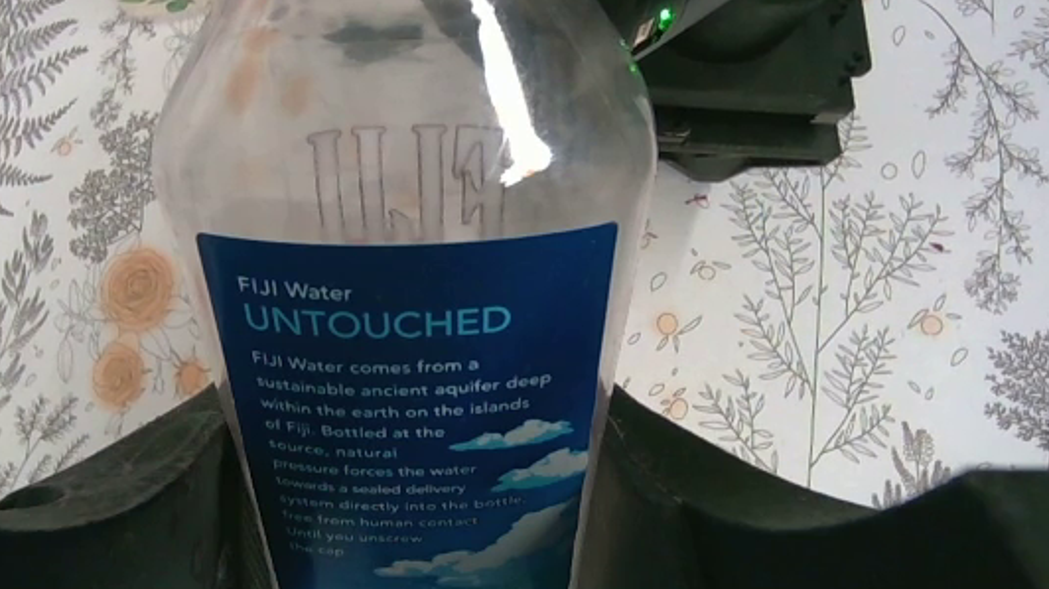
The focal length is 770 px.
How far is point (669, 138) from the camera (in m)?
0.230
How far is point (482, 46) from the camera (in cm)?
7.2
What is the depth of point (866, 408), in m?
0.291
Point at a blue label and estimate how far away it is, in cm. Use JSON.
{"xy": [417, 383], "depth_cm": 7.8}
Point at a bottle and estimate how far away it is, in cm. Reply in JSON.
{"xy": [405, 152], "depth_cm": 7.0}
